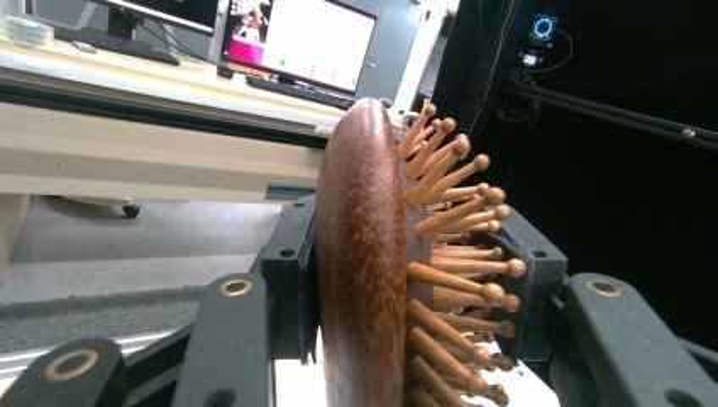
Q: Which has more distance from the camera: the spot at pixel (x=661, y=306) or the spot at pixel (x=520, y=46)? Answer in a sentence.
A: It would be the spot at pixel (x=520, y=46).
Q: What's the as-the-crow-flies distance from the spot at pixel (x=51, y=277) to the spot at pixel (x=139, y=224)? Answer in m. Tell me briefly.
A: 0.43 m or so.
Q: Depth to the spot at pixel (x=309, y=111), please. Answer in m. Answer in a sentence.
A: The camera is 1.34 m from the spot at pixel (x=309, y=111).
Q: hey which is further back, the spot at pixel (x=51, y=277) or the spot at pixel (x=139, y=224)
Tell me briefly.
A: The spot at pixel (x=139, y=224), I'd say.
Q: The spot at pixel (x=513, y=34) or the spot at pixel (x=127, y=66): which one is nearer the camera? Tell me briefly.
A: Looks like the spot at pixel (x=127, y=66).
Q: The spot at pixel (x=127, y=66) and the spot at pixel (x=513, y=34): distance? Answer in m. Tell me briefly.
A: roughly 1.22 m
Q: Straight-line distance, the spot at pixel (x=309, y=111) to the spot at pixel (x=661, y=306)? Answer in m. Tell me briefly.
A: 1.25 m
